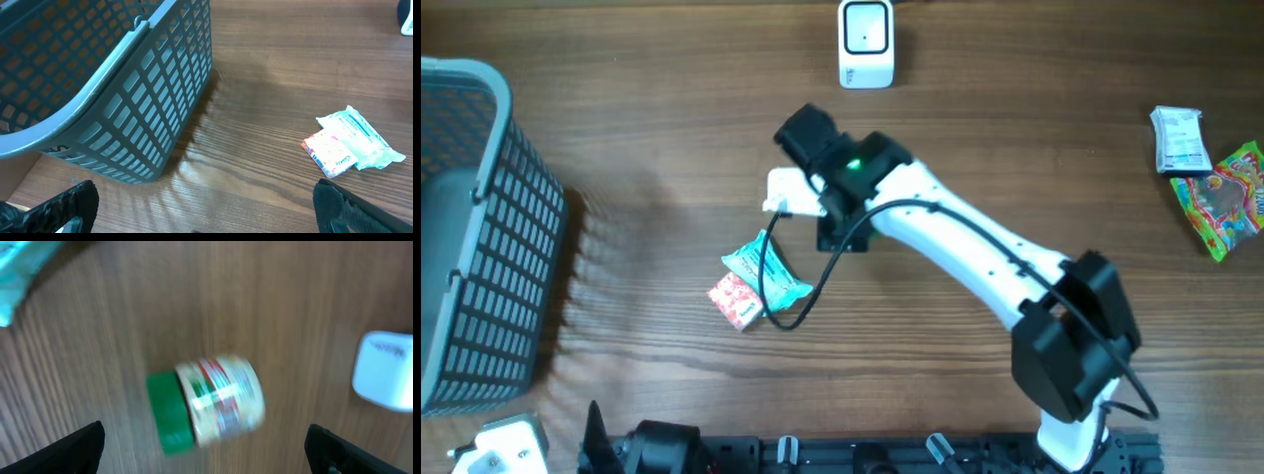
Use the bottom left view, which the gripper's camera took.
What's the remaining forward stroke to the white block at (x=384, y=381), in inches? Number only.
5.7

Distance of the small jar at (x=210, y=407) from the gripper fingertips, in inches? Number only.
2.2

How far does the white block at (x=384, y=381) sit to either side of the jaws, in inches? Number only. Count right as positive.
8.5

